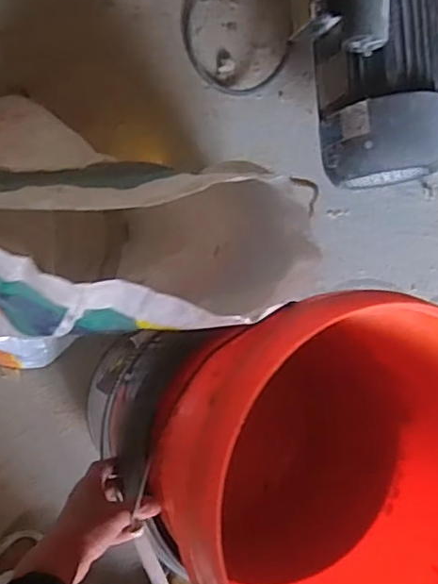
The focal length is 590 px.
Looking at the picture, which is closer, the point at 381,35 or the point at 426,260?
the point at 381,35

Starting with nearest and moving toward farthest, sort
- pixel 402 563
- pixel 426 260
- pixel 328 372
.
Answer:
pixel 402 563 → pixel 328 372 → pixel 426 260

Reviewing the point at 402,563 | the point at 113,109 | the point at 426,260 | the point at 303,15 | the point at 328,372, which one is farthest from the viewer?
the point at 426,260

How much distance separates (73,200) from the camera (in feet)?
1.22

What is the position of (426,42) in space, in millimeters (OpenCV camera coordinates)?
(258, -307, 813)

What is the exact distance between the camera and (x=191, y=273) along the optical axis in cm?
56.4

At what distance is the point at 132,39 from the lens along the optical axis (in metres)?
0.94

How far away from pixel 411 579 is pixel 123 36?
833mm

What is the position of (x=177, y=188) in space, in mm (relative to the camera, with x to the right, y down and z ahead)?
(-27, -63, 380)

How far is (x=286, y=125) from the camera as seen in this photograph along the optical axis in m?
1.00

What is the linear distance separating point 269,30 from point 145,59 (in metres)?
0.21

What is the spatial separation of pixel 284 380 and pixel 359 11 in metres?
0.45

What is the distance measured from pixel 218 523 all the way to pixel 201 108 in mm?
728

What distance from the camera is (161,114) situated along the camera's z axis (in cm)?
93.5

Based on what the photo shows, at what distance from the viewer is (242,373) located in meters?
0.42

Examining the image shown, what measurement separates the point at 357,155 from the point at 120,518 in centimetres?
55.9

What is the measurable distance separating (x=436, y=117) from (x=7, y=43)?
2.020 feet

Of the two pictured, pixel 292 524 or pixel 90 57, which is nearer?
pixel 292 524

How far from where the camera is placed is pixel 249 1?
984 mm

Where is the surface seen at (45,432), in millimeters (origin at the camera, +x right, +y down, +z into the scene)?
(-271, 220, 875)

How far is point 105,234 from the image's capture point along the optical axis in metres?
0.79

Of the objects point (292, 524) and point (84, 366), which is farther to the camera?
point (84, 366)

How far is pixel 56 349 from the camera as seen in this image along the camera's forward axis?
2.802 feet
